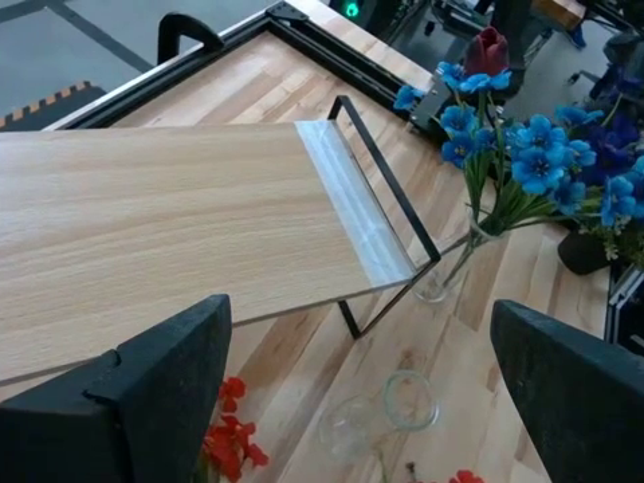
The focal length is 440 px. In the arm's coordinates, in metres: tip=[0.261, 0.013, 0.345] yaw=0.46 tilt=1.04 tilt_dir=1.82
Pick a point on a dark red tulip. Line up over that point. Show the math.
Dark red tulip: at (485, 61)
Where the gripper would land: (233, 470)
Offset right in the picture ≈ 0.128 m
Offset up in the picture ≈ 0.263 m
Picture right, in the arm's axes = (cos(yaw), sin(yaw)) = (cos(0.46), sin(0.46)) = (0.896, 0.444)
Picture up, in the arm's axes = (-sin(yaw), cos(yaw)) = (-0.444, 0.896)
Move = offset right * picture right + offset up * picture up = 0.128 * (0.896, 0.444) + 0.263 * (-0.444, 0.896) = (-0.002, 0.292) m
Target = tip + move = (0.261, 0.013) + (-0.002, 0.292) = (0.259, 0.305) m
Distance to move = sqrt((-0.002)^2 + 0.292^2) = 0.292 m
Lined up before the move (within 0.02 m)? 0.292 >= 0.02, so no
